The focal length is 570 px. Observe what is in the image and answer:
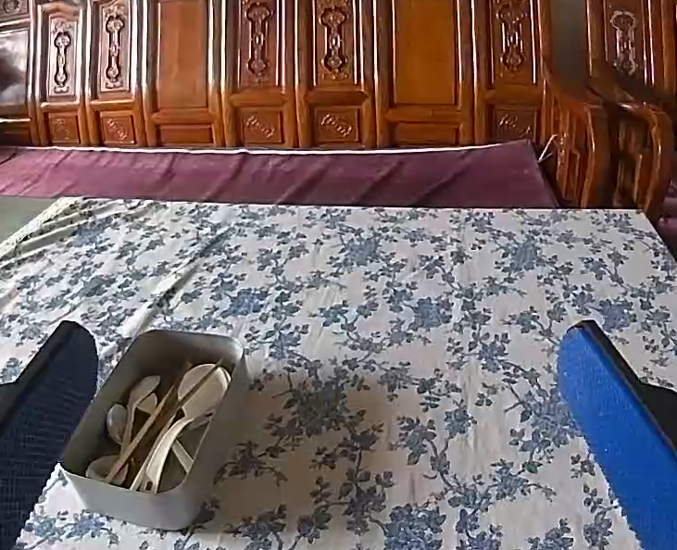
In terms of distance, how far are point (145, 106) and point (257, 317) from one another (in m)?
1.19

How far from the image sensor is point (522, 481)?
18.13 inches

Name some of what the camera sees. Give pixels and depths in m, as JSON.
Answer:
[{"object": "blue-flowered tablecloth", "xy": [423, 286], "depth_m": 0.737}, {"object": "rectangular metal tin", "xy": [155, 499], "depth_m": 0.407}]

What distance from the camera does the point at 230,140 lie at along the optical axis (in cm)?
160.6

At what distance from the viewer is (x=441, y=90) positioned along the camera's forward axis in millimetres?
1450

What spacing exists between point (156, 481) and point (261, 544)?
0.10 meters

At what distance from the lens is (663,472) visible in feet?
0.26

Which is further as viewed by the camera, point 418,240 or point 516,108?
point 516,108

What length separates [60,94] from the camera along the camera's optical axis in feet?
5.49

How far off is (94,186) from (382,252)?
0.91m

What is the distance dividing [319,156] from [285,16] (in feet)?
1.38

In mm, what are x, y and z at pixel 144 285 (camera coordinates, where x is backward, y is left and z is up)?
(-768, 270, -21)

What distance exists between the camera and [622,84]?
129.6 centimetres

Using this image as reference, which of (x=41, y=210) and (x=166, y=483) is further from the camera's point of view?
(x=41, y=210)

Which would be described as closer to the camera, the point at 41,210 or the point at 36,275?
the point at 36,275

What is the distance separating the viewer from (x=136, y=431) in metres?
0.52

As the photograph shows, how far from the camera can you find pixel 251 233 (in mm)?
885

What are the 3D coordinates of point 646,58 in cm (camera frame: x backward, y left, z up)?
(-131.0, -85.1, 55.2)
